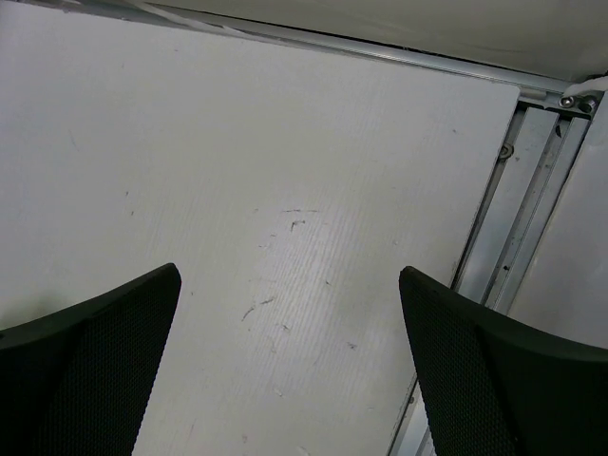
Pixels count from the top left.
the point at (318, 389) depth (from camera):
28.6 centimetres
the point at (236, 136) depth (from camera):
33.1 centimetres
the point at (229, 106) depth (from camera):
33.6 centimetres
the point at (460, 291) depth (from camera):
26.8 centimetres
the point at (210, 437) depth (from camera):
31.4 centimetres
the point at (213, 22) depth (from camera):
35.4 centimetres
